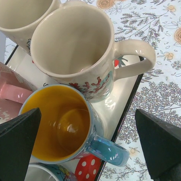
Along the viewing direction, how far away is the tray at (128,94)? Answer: About 279 mm.
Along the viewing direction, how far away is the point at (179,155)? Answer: About 77 mm.
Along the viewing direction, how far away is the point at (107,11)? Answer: About 352 mm.
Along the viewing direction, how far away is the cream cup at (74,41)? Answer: About 234 mm.
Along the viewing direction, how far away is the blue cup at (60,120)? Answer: About 273 mm.
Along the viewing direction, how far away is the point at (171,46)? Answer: About 298 mm.
